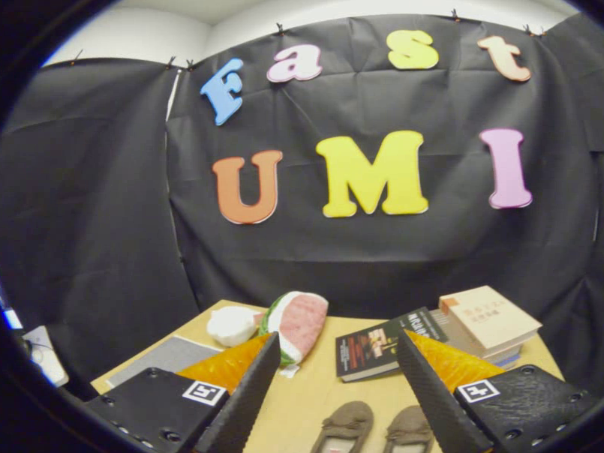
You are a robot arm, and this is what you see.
How far away does the table at (x=308, y=402) sit from the point where this was shot (cm)? Roughly is fine.
Answer:
roughly 39 centimeters
Give me the difference in range between the watermelon-slice plushie at (x=299, y=323) and the dark book at (x=376, y=346), the first being farther. Give it in cm. Roughly is fine.
Answer:
roughly 10 centimeters
Tell me the distance from the viewpoint to pixel (x=318, y=142). Give it in cm. Roughly is fine.
Answer:
roughly 84 centimeters
Please report the distance between the lens and pixel (x=439, y=55). Give it in cm. Roughly is fine.
Answer:
roughly 60 centimeters
So is pixel (x=395, y=166) further from the camera than 180 centimeters, would you say?
Answer:
no
Say the depth of pixel (x=418, y=174). Give it in cm. Roughly is fine.
Answer:
roughly 71 centimeters
How far is pixel (x=421, y=206) from me, looking through this camera (cm)? Roughly is fine.
Answer:
roughly 72 centimeters
